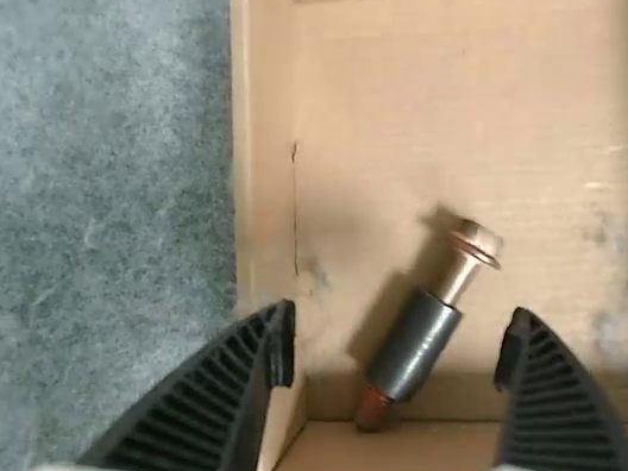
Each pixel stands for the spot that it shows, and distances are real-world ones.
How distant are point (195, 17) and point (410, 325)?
0.455 ft

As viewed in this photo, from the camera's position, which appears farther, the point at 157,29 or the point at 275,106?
the point at 157,29

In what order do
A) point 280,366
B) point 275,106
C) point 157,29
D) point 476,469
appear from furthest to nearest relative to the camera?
point 157,29
point 275,106
point 476,469
point 280,366

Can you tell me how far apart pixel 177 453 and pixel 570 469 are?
0.058 m

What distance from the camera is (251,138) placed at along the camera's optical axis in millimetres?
152

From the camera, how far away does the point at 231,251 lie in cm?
19.7

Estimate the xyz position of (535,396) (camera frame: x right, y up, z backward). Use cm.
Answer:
(3.9, -2.8, -9.4)

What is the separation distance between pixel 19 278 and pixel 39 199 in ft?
0.102

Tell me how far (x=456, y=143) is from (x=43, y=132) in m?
0.157

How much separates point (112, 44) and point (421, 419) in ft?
0.588

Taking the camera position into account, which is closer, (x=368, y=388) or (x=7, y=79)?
(x=368, y=388)

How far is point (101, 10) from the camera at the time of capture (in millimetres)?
211

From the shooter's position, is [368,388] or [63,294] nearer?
[368,388]

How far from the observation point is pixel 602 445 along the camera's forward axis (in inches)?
3.23

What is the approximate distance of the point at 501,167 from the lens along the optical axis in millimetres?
181

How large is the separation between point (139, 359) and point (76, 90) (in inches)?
4.15

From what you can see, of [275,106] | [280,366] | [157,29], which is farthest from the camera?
[157,29]

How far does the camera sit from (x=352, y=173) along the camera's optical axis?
0.189 meters

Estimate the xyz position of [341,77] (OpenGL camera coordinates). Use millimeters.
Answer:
(10, 57, -191)

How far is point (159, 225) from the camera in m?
0.202

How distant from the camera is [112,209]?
20.6cm

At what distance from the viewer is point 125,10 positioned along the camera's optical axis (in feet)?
0.685

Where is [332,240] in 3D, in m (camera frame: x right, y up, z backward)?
(0.007, -0.002, -0.190)
